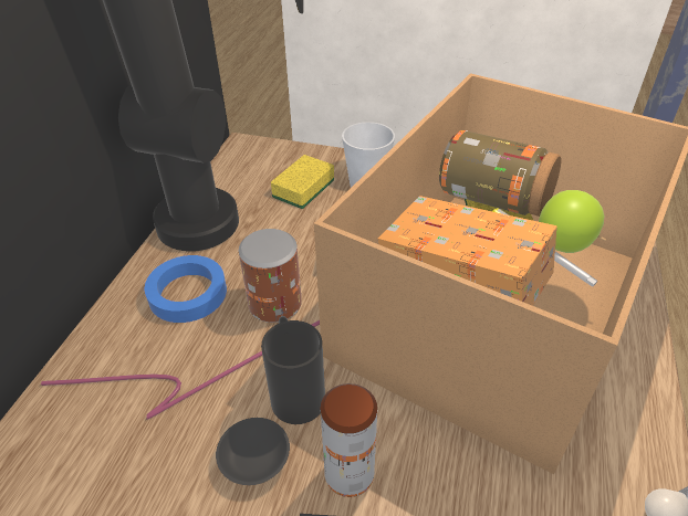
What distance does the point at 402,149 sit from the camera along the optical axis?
2.323 feet

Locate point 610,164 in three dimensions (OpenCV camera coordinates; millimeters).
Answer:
(366, -129, 801)

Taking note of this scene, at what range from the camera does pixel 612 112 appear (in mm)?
759

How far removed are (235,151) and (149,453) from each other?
616 mm

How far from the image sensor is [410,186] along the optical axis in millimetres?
781

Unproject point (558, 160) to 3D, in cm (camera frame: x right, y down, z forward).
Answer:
(26.5, -12.1, 72.2)

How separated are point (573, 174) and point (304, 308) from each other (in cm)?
43.2

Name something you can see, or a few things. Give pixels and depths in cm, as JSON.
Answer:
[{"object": "cup", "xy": [366, 139], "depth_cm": 99.8}, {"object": "can", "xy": [271, 274], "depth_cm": 72.0}]

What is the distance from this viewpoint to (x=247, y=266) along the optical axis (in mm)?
722

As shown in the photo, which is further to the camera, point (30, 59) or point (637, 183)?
point (637, 183)

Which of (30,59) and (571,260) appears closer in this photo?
(30,59)

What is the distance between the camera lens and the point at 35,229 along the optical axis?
27.49 inches

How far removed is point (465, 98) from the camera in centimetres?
84.3

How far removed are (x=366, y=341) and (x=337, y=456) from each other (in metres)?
0.152

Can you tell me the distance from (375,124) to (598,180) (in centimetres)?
36.4

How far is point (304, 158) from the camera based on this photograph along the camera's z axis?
1018 mm

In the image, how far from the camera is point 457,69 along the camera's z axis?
130.0 cm
